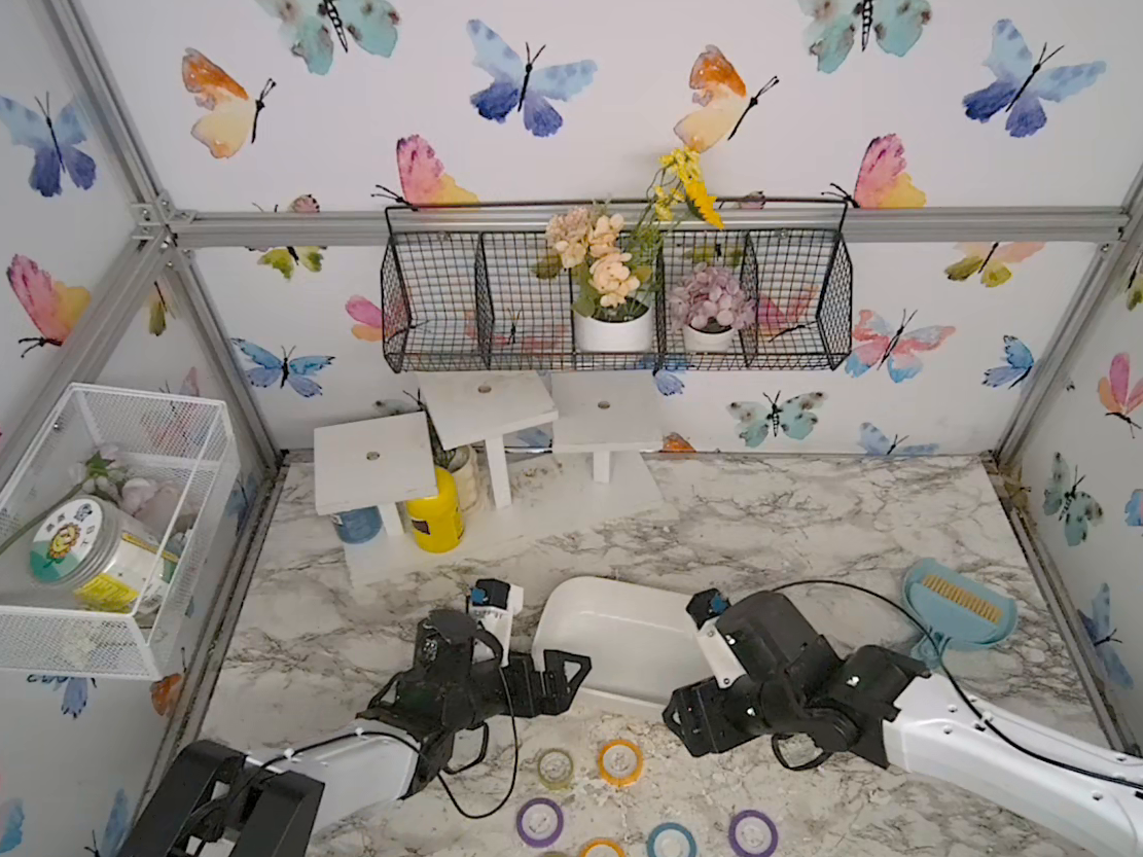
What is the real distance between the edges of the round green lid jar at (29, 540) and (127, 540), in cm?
8.7
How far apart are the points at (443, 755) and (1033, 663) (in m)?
0.76
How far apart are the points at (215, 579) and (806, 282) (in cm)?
93.4
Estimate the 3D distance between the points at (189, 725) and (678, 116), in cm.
95.5
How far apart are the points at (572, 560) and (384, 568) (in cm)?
26.7
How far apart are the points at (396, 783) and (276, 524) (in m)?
0.64
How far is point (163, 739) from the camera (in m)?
0.99
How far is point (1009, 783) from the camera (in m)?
0.50
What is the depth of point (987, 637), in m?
1.00
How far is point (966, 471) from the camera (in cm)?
122.3
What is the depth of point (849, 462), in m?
1.23
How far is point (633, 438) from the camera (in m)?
1.04
